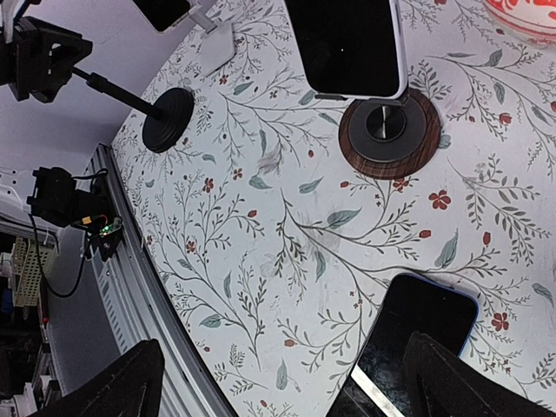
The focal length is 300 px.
Question: If you measured from the camera, would the spot at <489, 58> or the spot at <211, 23> be closer? Return JSON.
Answer: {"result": "spot at <489, 58>"}

Question: If you measured from the camera, would the spot at <300, 73> or the spot at <349, 115> be closer? Return JSON.
Answer: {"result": "spot at <349, 115>"}

Question: If you measured from the camera, would the spot at <512, 309> or the spot at <414, 214> be closer? Return JSON.
Answer: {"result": "spot at <512, 309>"}

